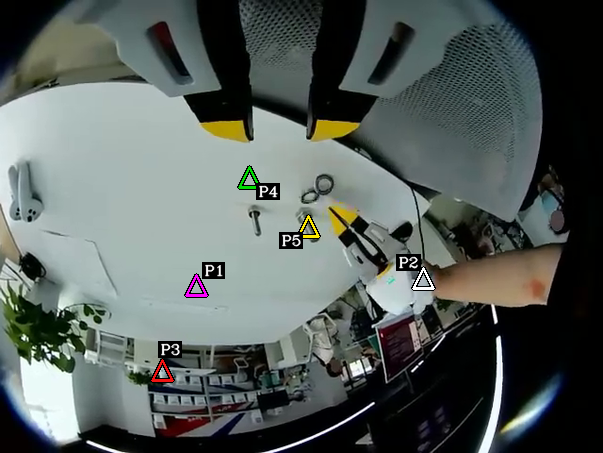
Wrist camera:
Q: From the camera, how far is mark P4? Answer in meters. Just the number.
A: 0.288
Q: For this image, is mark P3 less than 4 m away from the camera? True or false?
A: True
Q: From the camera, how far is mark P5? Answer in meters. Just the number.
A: 0.346
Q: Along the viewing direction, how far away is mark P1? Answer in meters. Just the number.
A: 0.465
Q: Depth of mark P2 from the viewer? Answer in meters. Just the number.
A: 0.188
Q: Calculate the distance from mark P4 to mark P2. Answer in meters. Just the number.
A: 0.273
